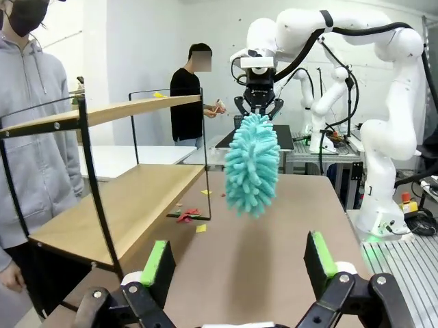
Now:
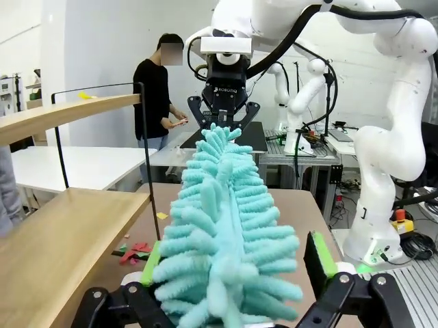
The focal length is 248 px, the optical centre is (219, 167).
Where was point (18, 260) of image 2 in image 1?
[113, 200]
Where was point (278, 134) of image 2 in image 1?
[304, 136]
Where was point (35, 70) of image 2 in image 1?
[77, 77]
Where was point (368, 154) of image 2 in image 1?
[371, 141]
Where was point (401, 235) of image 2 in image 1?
[406, 214]
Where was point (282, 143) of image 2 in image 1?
[308, 144]
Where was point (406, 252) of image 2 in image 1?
[410, 228]
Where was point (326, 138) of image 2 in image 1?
[348, 138]
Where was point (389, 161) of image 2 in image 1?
[387, 146]
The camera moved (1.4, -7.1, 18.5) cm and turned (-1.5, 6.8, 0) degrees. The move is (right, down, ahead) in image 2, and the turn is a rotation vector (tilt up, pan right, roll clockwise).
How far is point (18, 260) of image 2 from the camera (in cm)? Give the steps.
Same point in image 1: (113, 200)
Lens distortion: too large to triangulate
Depth ~ 23.5 cm
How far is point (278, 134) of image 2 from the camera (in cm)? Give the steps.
Same point in image 1: (304, 136)
Lens distortion: small
Without the rotation = (304, 136) rotated by (1.5, -6.8, 0) degrees = (272, 130)
Disparity in x = 272 - 278 = -6 px, too small to triangulate
Depth ~ 212.7 cm
